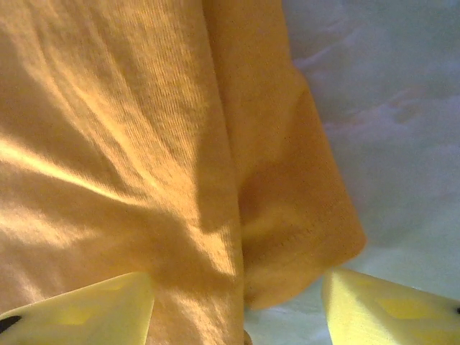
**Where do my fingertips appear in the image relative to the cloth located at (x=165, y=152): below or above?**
below

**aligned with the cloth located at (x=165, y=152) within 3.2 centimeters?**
no

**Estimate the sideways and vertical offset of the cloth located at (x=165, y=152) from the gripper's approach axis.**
2.2 centimeters to the left, 4.1 centimeters up

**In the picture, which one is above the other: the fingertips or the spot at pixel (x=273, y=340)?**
the fingertips

